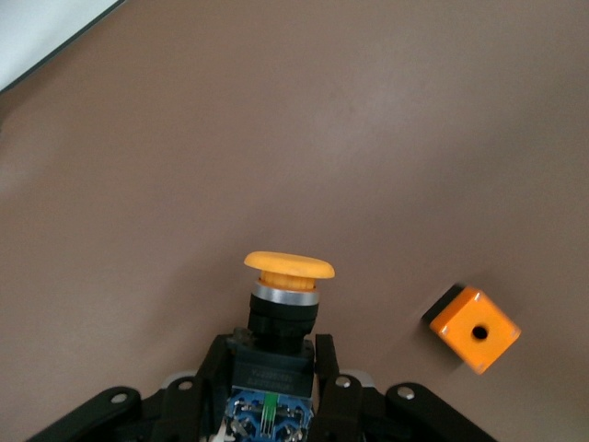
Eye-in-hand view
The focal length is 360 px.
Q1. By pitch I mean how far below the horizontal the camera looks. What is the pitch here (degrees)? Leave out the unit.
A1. 89

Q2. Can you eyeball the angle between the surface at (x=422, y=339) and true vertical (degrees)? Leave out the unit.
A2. 90

